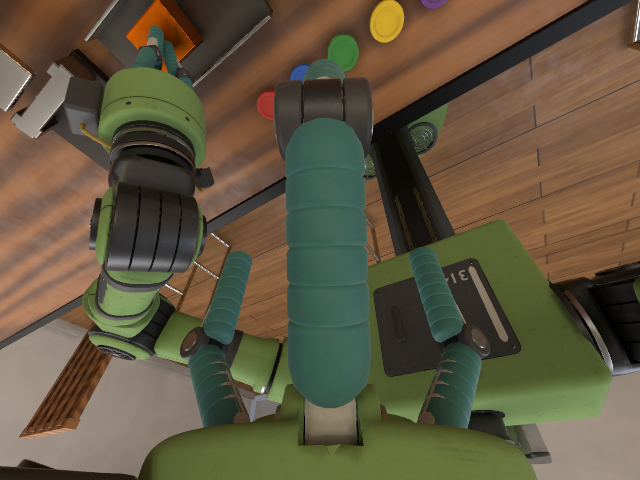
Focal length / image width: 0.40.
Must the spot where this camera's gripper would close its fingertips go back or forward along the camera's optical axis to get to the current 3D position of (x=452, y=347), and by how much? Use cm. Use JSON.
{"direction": "back", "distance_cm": 2.1}

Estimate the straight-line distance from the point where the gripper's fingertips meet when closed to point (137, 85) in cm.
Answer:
20.8

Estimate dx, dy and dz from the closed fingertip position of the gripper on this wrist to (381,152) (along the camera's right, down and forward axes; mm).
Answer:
(227, -316, 895)

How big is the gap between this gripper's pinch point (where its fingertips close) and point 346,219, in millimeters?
91

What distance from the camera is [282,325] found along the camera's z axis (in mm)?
2746

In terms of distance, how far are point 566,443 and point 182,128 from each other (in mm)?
3890

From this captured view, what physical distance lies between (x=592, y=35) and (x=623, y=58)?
19.1 centimetres

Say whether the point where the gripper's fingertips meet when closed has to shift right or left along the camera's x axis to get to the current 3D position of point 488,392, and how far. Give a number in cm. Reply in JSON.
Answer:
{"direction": "right", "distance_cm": 17.3}

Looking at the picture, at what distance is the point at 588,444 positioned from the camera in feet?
8.121

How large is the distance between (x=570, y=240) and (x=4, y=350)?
4521 millimetres

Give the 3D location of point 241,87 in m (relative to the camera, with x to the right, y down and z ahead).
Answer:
(-0.112, -0.217, 0.390)

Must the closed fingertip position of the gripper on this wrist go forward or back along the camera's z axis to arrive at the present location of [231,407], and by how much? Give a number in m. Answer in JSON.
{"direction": "back", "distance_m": 0.043}

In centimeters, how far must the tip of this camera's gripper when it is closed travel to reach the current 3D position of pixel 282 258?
190.3

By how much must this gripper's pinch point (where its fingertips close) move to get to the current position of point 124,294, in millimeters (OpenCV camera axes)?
(-180, 61, 114)

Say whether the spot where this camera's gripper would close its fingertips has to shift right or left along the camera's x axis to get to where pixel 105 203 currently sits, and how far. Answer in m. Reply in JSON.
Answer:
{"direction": "left", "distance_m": 0.145}

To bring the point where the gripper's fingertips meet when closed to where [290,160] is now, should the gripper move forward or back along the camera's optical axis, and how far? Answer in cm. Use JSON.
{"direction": "back", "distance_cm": 8.8}

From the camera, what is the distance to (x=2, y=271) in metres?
0.706

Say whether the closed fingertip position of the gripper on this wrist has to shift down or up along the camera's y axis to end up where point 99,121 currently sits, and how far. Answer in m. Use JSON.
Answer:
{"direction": "up", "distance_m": 0.084}

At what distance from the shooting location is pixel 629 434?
2.386 meters

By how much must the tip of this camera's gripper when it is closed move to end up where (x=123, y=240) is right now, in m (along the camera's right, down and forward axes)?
(-0.131, 0.012, 0.045)
